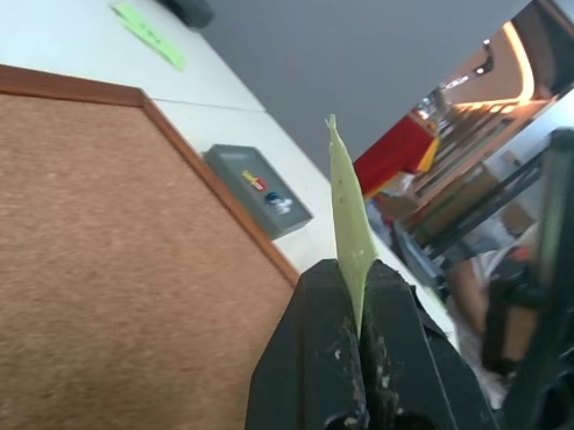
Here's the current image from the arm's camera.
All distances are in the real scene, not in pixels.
**What's the distance between pixel (x=571, y=158) and pixel (x=135, y=384)? A rough figure will do. Answer in a sentence.**
That's roughly 15cm.

**depth check: pixel (x=397, y=313) vs pixel (x=13, y=257), which is farther
Answer in a sentence.**
I'd go with pixel (x=13, y=257).

**What is the depth value of pixel (x=571, y=158)? A rough figure will do. Tell me briefly.**
Close to 12cm.

**Would you say pixel (x=311, y=166) lies more than 100cm from where the camera is? True or false?**
false

**Distance from camera: which is greater, pixel (x=561, y=293) or pixel (x=249, y=296)? Answer in a sentence.**
It would be pixel (x=249, y=296).

